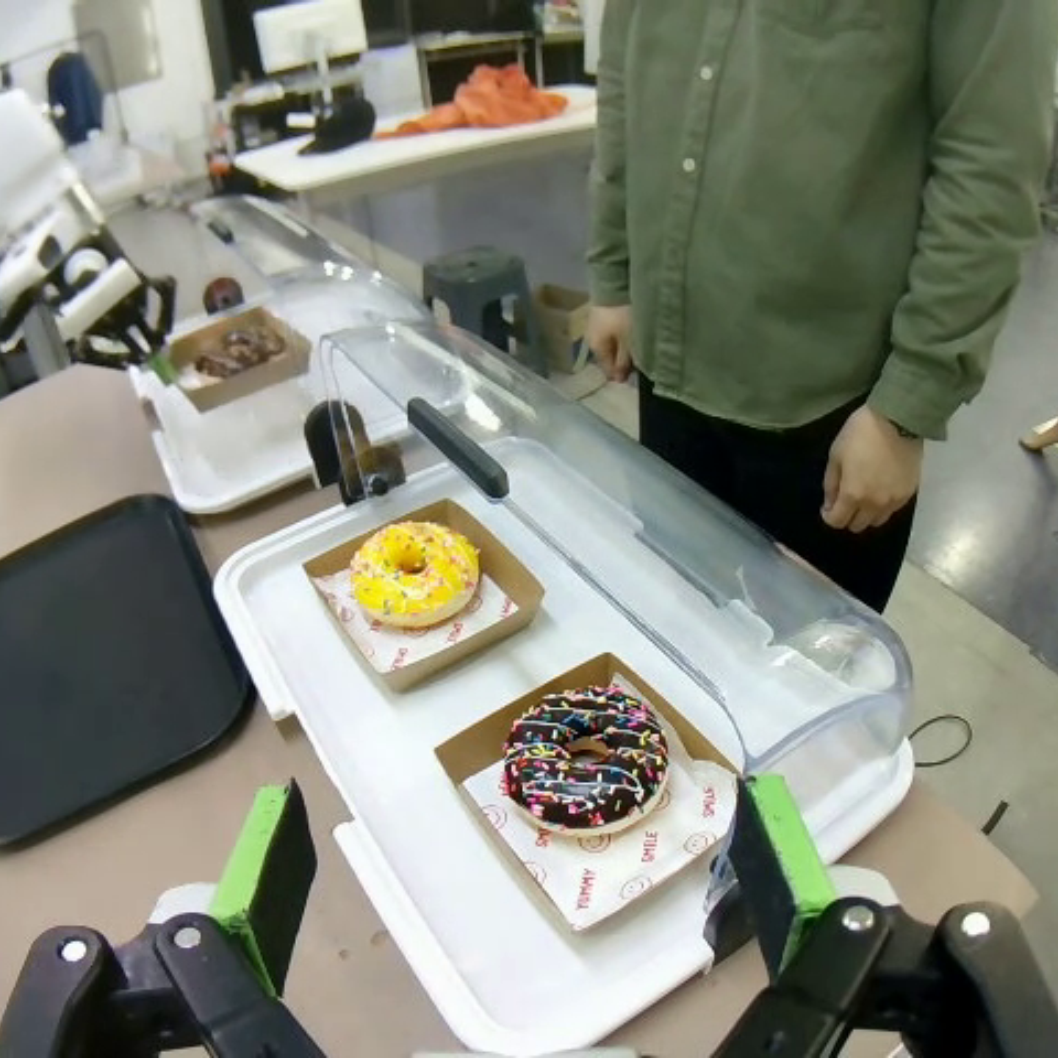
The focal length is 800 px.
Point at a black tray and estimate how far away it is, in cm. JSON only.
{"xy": [93, 666], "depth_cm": 54.9}
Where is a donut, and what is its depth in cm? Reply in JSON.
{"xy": [587, 750], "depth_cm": 43.3}
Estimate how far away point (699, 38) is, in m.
0.53
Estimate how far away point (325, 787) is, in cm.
46.9
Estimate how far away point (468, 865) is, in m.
0.42
